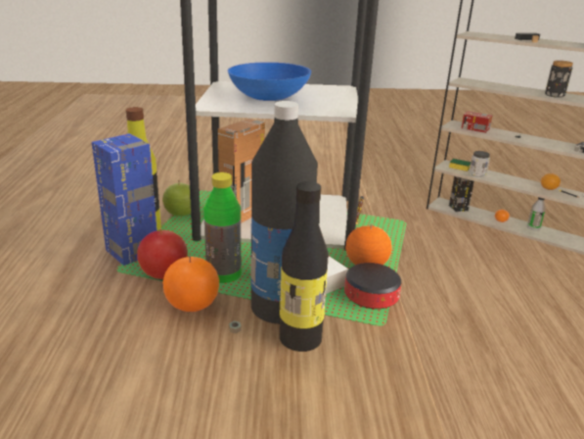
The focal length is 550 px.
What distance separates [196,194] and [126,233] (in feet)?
0.46

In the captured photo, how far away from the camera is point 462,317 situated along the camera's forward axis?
2.15 meters

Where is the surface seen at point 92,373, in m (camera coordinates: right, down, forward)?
(-0.255, 0.197, 0.688)

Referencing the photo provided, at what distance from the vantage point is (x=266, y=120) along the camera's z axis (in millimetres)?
1686

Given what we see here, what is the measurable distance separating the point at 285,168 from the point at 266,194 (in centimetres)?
4.4

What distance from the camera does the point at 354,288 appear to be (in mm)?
833

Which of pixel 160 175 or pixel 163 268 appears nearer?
pixel 163 268

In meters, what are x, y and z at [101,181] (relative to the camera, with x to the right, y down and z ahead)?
(-0.313, -0.062, 0.880)

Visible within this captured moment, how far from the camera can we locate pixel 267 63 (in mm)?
1033

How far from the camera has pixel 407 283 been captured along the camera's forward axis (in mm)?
2341

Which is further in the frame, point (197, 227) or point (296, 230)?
point (197, 227)

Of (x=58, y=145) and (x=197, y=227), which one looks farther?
(x=58, y=145)

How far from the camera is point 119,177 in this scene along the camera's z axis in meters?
0.85

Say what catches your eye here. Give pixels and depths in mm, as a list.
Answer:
- box (124, 194): 865 mm
- bottle (303, 274): 690 mm
- can (373, 285): 832 mm

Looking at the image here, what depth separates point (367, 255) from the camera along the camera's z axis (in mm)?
899

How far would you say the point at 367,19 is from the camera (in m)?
0.81

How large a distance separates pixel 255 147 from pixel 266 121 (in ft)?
2.24

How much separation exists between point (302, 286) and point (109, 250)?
416 millimetres
